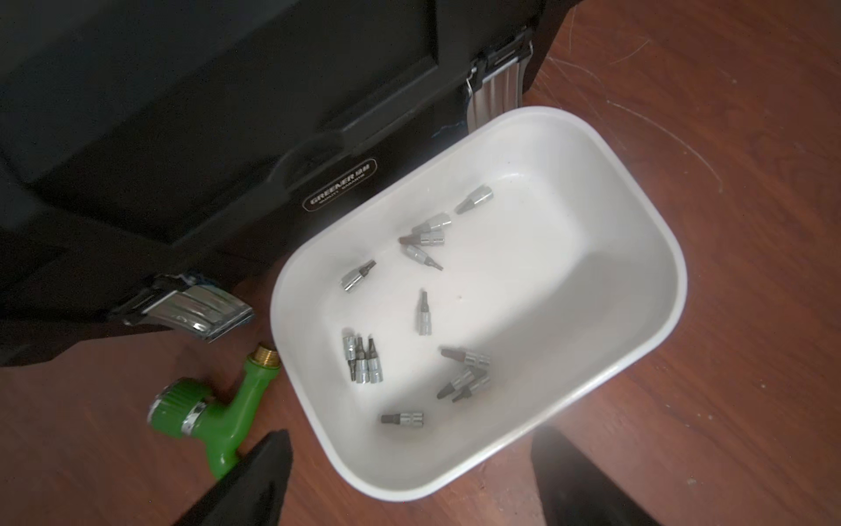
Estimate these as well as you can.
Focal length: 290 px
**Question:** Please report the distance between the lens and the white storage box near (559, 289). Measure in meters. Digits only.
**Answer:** 0.239

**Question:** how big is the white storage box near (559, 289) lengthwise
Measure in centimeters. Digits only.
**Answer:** 25.4

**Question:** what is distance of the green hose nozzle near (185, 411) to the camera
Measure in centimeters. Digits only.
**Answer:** 23.2

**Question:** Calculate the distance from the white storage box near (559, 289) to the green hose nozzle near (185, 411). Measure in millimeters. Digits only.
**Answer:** 311

